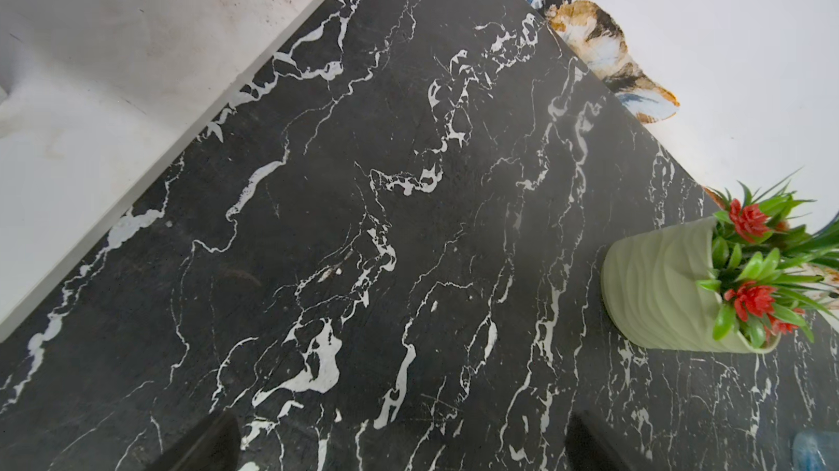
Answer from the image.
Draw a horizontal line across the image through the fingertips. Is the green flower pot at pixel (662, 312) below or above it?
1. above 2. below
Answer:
1
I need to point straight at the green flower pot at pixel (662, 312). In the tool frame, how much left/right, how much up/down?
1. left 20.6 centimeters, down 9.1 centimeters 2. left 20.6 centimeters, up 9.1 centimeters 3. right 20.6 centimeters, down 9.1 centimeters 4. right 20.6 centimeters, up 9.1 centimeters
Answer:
3
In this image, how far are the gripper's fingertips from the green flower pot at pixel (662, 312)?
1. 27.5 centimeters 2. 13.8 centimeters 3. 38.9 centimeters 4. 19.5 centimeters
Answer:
1
